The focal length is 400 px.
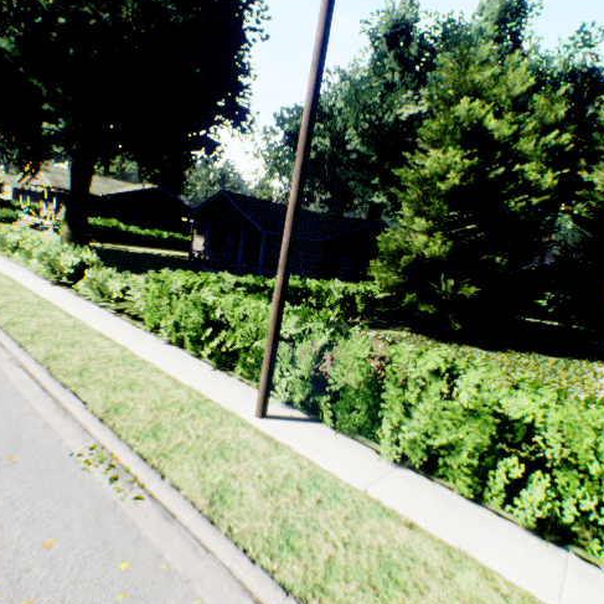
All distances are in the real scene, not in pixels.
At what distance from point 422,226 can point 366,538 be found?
14.8 m

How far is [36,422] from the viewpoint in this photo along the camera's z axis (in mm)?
5807

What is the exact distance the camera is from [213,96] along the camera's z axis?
2705 cm

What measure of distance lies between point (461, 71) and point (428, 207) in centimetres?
582

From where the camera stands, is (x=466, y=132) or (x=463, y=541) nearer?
(x=463, y=541)

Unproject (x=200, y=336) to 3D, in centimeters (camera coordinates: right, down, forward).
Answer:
(-243, 82, 948)

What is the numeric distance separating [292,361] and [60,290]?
1073cm

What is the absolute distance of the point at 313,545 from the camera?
166 inches

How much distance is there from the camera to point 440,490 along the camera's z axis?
5.66 metres

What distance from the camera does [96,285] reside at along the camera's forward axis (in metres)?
13.3

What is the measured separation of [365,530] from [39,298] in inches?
487

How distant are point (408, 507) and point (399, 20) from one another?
4021cm

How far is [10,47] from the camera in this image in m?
19.7

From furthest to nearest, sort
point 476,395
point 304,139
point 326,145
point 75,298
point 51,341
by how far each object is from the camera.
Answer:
point 326,145
point 75,298
point 51,341
point 304,139
point 476,395

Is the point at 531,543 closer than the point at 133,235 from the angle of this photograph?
Yes

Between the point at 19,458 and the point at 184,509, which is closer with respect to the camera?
the point at 184,509

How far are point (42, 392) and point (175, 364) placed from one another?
8.66 ft

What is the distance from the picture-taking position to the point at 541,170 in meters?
26.9

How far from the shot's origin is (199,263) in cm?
3085

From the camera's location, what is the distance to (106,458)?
523cm

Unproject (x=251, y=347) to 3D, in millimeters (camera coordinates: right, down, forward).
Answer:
(-1074, 963, 8375)

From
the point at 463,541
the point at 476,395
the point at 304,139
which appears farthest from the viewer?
the point at 304,139

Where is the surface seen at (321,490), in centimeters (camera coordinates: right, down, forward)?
(26, 245, 517)
